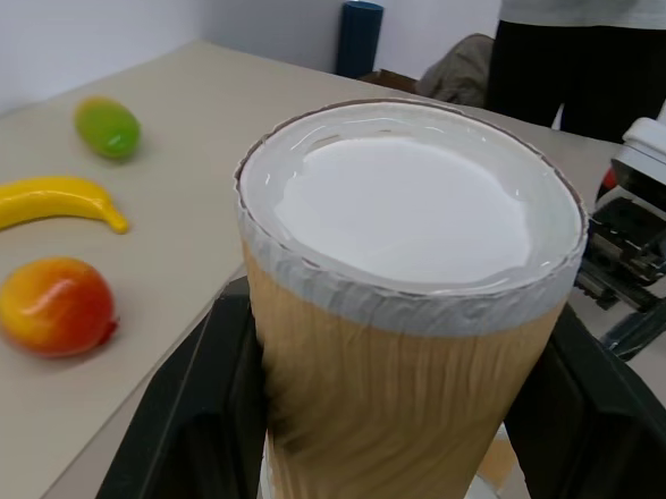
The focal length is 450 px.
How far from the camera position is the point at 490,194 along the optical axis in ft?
0.245

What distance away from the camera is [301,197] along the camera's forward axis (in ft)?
0.228

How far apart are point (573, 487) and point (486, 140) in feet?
0.189

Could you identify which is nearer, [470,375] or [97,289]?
[470,375]

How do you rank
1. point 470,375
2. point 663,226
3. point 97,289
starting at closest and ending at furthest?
point 470,375
point 663,226
point 97,289

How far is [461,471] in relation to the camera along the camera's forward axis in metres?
0.075

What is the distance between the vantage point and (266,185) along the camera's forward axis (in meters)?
0.070

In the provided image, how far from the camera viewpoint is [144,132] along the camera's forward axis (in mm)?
548

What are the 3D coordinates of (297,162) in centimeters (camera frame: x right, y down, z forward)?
(-0.6, -1.5, 7.7)

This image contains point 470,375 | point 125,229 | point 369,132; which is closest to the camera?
point 470,375

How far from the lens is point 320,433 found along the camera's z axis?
0.222ft

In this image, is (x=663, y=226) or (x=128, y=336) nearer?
(x=663, y=226)

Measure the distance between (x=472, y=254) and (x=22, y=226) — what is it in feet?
1.468

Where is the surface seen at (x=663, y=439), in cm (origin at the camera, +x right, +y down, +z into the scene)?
(4.3, 2.5, 5.7)

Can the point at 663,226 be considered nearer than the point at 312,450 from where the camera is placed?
No

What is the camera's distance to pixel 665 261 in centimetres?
24.3

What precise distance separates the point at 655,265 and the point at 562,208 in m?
0.225

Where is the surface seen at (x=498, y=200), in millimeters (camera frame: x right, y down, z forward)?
(28, -8, 74)

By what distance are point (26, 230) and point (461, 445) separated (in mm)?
438

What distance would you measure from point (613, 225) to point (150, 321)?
0.311 m

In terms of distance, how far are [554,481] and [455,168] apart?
0.170 ft

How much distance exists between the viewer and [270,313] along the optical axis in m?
0.064

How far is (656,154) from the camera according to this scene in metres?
0.218
